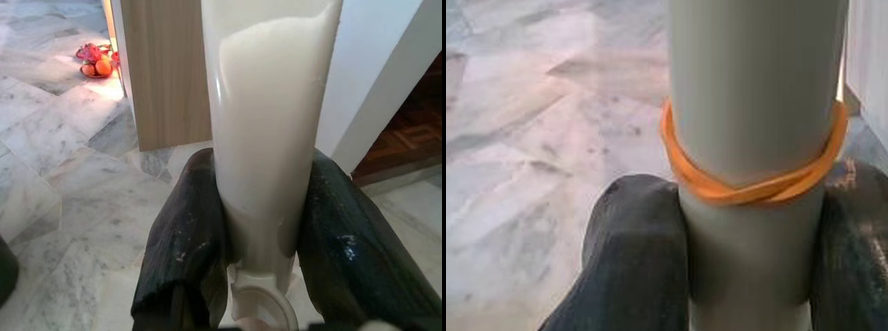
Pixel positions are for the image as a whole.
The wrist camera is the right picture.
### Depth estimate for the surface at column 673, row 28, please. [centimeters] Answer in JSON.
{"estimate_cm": 7.1}

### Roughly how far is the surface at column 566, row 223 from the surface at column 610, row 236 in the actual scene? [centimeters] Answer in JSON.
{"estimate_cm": 122.1}

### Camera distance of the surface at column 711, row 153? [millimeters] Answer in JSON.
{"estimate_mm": 74}

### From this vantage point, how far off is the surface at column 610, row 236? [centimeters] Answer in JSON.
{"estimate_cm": 7.8}

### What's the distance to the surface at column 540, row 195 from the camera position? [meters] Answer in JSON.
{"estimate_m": 1.369}

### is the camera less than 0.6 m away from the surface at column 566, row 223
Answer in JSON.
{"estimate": false}

